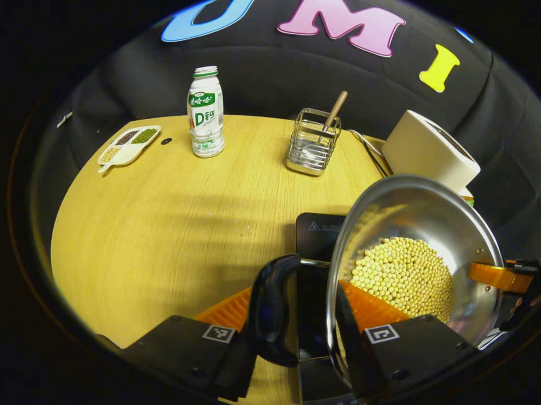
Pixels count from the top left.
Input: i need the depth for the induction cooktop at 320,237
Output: approximately 7.3 in
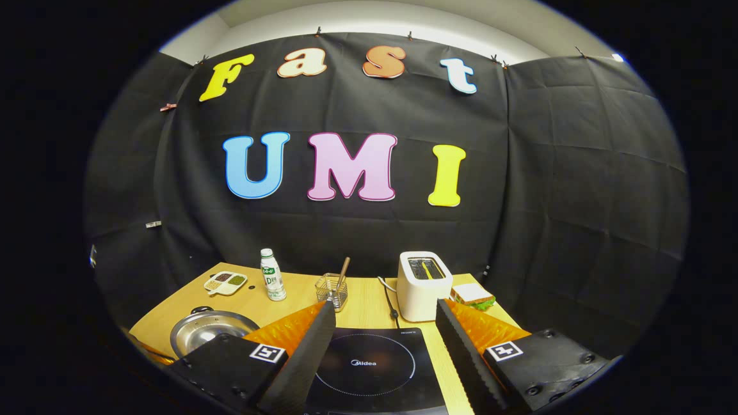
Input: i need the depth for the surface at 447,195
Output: approximately 36.3 in
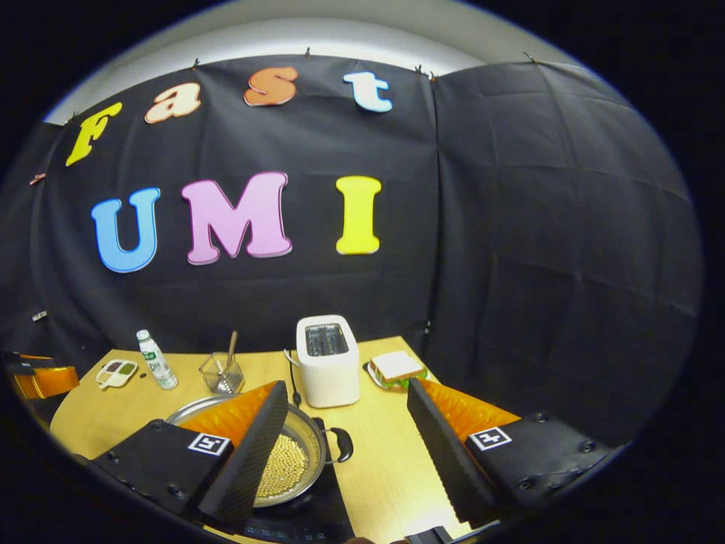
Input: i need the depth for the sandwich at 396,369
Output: approximately 21.5 in
